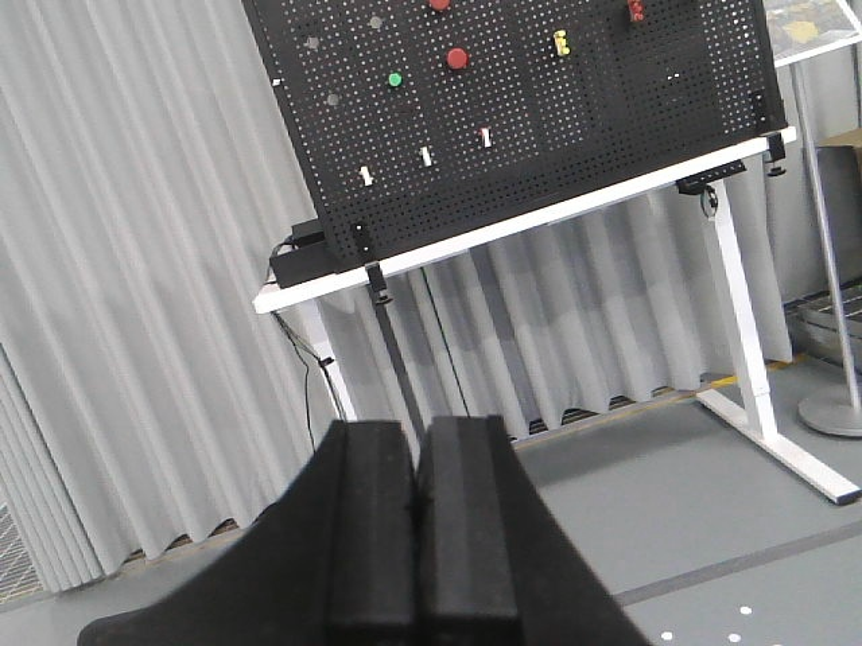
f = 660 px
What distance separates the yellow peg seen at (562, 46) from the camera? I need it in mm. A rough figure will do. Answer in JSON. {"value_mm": 1312}
